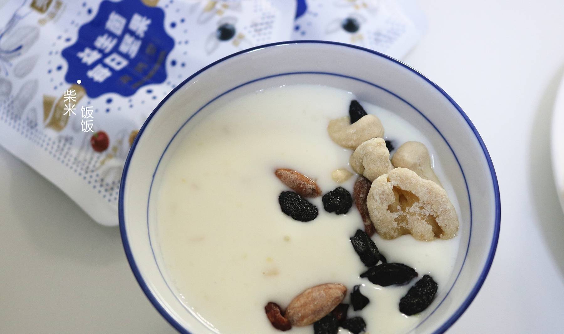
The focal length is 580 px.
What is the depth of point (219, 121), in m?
0.223
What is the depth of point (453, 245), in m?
0.202
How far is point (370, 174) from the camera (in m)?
0.202
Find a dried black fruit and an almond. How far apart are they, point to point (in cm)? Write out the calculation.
Dried black fruit: pixel (389, 274), depth ≈ 19.2 cm
Almond: pixel (315, 303), depth ≈ 19.0 cm
Difference across the image ≈ 2.7 cm
Depth difference = 19.2 - 19.0 = 0.2 cm
Total distance = sqrt(difference across the image^2 + depth difference^2) = sqrt(2.7^2 + 0.2^2) = 2.7 cm
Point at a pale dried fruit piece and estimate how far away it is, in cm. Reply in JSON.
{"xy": [410, 207], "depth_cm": 19.6}
